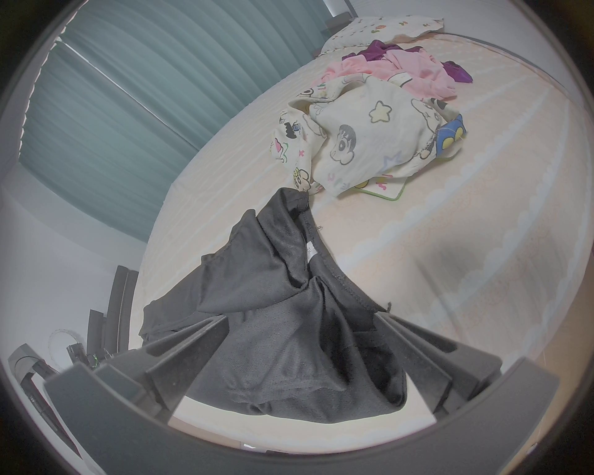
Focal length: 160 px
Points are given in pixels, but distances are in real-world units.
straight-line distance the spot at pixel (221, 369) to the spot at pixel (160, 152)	1847 millimetres
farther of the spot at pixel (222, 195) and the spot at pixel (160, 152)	The spot at pixel (160, 152)
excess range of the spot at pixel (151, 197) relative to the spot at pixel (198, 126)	315 millimetres
